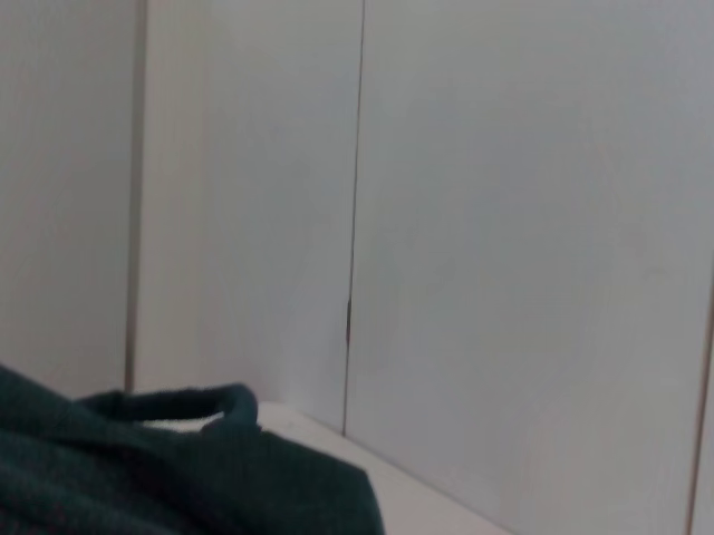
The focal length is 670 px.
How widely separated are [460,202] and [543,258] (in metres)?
0.094

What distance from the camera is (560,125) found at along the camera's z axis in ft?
1.508

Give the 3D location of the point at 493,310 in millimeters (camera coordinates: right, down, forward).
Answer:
(99, 31, 518)

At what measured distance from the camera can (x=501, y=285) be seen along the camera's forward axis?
0.510 meters

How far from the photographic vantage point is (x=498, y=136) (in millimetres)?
504

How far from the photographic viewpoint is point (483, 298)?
52.5 cm

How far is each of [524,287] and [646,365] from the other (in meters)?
0.103

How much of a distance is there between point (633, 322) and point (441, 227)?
7.31 inches

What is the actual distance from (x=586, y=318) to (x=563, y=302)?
0.020 m

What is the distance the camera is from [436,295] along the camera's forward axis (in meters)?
0.572

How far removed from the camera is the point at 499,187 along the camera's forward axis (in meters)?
0.506

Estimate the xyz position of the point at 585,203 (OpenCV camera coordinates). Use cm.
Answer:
(14.5, -4.4, 44.6)

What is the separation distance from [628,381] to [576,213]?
0.114 m

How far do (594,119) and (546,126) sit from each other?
1.48 inches

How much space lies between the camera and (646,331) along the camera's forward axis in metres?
0.417

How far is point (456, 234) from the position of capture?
54.7 centimetres

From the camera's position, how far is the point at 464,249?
540 mm

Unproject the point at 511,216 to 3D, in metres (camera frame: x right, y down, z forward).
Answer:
(0.108, -0.039, 0.498)
